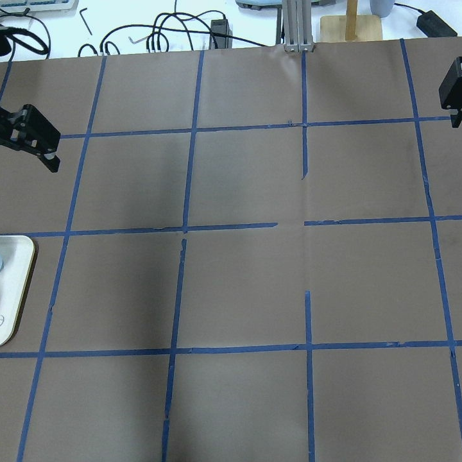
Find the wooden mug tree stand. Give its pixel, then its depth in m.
(351, 27), 1.149 m
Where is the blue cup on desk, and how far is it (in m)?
(382, 8), 1.179 m
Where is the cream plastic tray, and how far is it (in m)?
(1, 295), 0.856 m
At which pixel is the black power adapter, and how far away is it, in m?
(428, 22), 1.160 m
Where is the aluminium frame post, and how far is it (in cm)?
(298, 33), 101.8 cm
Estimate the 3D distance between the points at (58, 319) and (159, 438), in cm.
29.4
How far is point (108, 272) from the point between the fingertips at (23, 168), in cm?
30.4
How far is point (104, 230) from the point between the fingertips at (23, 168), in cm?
30.6
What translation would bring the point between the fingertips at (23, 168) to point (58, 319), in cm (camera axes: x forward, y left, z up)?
22.3, 7.0, -25.0
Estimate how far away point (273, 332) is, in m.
0.80
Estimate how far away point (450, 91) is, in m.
0.50
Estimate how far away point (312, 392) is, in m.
0.75
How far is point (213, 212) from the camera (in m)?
0.91
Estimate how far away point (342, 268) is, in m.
0.84
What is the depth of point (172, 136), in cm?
99.0
